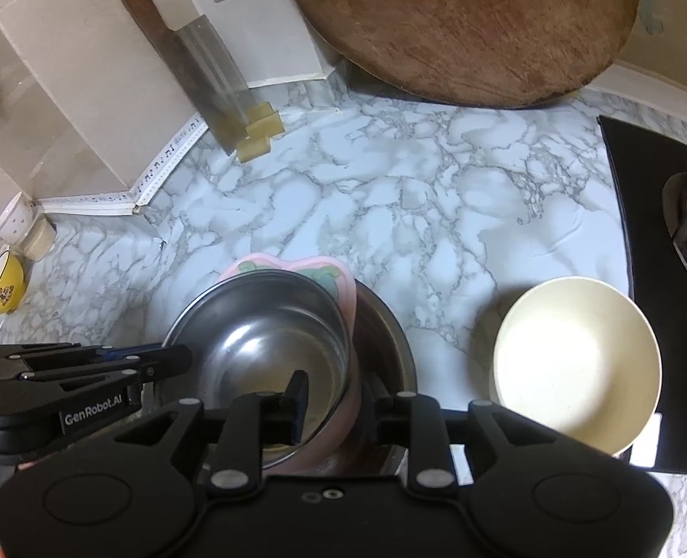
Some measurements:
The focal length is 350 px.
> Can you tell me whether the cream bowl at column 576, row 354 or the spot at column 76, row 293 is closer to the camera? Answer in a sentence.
That would be the cream bowl at column 576, row 354.
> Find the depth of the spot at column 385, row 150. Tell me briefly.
Close to 15 in.
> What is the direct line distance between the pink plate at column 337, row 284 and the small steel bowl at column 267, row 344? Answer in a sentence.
It's about 2 in.
